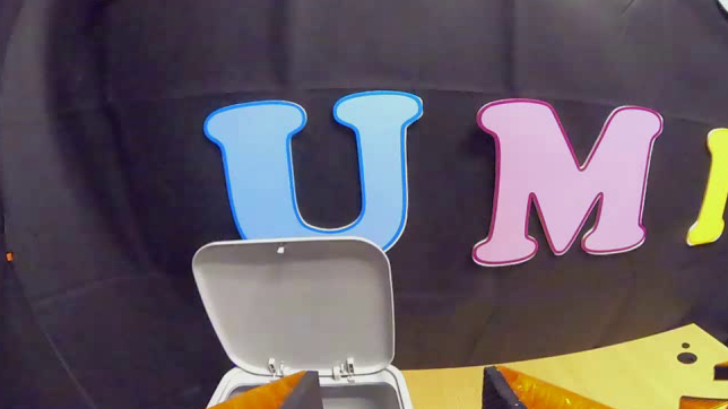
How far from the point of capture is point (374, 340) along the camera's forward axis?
1.126ft

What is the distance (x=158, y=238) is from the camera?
582mm

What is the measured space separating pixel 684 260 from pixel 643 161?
0.33m

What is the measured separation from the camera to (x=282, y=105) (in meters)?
0.49

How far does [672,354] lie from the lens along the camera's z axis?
559 millimetres

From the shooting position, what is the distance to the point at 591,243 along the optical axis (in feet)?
1.81

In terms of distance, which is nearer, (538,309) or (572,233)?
(572,233)

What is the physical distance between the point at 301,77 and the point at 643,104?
56.6 centimetres

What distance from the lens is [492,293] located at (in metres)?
0.60

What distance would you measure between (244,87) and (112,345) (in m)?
0.64

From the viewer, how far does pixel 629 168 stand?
0.50 metres

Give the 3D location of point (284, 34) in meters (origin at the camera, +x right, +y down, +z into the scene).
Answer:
(-0.120, -0.275, 0.459)

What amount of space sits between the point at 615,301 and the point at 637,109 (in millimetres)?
451

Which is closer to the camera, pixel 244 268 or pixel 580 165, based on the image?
pixel 244 268

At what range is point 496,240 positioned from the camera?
55.8 centimetres

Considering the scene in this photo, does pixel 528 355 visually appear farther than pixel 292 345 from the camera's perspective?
Yes

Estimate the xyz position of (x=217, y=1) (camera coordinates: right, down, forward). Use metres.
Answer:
(-0.234, -0.348, 0.440)

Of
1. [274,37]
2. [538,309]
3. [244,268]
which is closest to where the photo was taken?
[244,268]

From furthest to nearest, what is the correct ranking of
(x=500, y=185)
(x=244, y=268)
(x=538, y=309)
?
(x=538, y=309) → (x=500, y=185) → (x=244, y=268)

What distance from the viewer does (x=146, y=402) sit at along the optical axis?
1.993ft

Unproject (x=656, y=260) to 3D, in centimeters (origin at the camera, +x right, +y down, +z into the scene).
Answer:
(60.3, 13.3, 56.5)

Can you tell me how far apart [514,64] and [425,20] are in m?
0.15

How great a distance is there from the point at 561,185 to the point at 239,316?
50.4 centimetres
